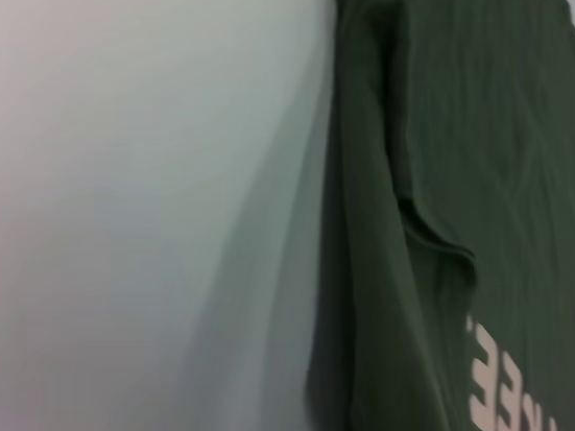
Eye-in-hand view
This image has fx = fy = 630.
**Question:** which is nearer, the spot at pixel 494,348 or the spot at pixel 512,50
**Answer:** spot at pixel 494,348

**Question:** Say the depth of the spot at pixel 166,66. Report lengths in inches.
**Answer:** 7.0

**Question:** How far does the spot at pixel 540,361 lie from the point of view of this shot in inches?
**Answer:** 16.5

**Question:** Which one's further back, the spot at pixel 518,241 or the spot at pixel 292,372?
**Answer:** spot at pixel 518,241

